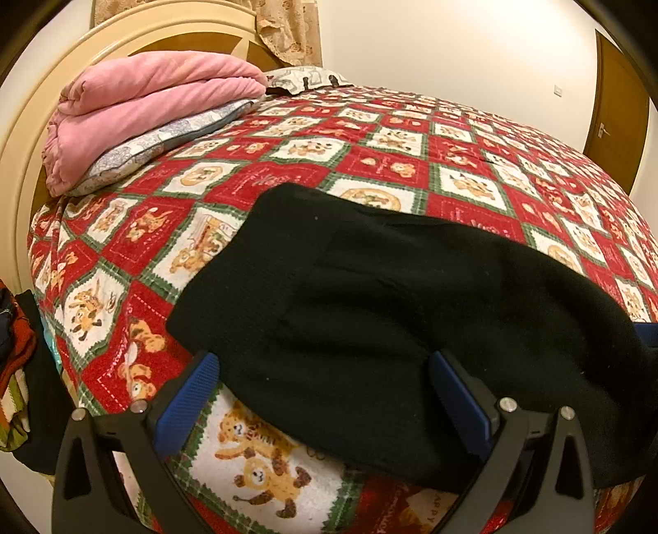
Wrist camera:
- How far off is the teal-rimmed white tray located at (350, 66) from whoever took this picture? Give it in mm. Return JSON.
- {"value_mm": null}
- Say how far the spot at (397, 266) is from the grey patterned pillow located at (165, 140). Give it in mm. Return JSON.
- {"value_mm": 442}
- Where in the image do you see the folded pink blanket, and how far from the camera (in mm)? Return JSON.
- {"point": [152, 99], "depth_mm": 282}
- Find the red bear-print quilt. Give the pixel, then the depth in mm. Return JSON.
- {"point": [411, 160], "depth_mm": 265}
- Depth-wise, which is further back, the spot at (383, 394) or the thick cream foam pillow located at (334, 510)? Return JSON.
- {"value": null}
